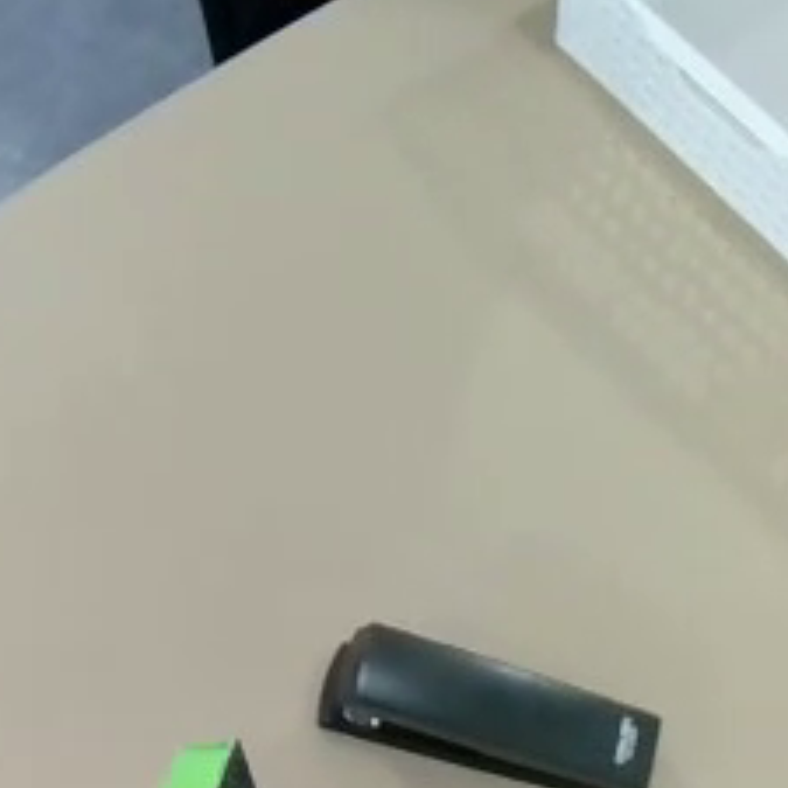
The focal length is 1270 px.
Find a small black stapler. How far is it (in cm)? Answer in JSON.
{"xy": [432, 698], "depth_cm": 40.8}
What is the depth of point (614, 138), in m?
0.580
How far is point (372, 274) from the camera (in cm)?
53.3
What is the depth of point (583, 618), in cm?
48.3
